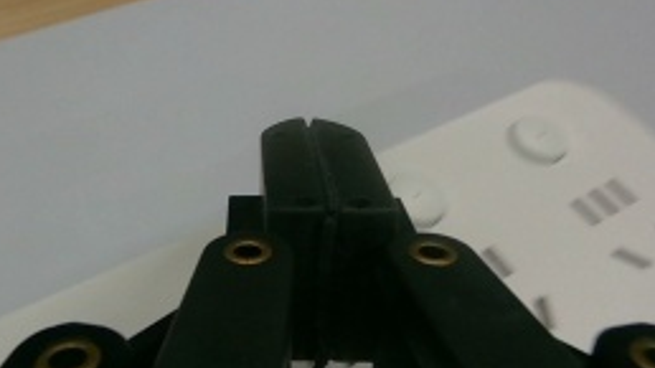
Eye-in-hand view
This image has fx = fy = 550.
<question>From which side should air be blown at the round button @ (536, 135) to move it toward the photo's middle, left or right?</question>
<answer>right</answer>
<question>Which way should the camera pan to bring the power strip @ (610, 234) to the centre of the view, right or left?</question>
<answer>right</answer>
